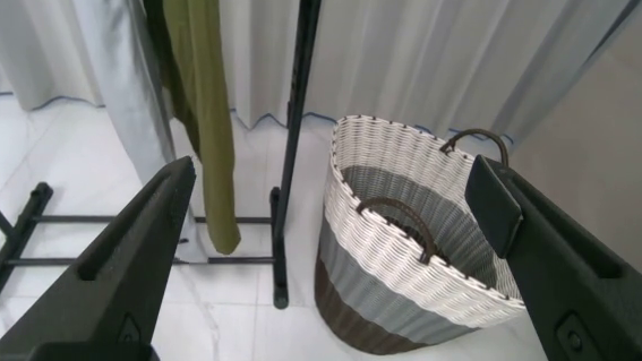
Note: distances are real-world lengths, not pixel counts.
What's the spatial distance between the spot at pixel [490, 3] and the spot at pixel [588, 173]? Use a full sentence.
A string stretched from the spot at pixel [490, 3] to the spot at pixel [588, 173] would measure 636 mm.

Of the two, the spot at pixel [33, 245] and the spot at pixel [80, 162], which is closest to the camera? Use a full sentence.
In the comparison between the spot at pixel [33, 245] and the spot at pixel [80, 162], the closer to the camera is the spot at pixel [33, 245].

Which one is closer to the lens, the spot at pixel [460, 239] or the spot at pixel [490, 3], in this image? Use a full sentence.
For the spot at pixel [460, 239] versus the spot at pixel [490, 3], closer to the camera is the spot at pixel [460, 239].

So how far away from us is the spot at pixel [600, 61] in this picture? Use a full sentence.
The distance between the lens and the spot at pixel [600, 61] is 1190 mm.

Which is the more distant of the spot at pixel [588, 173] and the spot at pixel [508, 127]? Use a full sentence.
Comparing the spot at pixel [588, 173] with the spot at pixel [508, 127], the object at greater depth is the spot at pixel [508, 127].

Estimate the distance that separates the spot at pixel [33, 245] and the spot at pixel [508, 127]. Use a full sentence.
The distance of the spot at pixel [33, 245] from the spot at pixel [508, 127] is about 1848 mm.

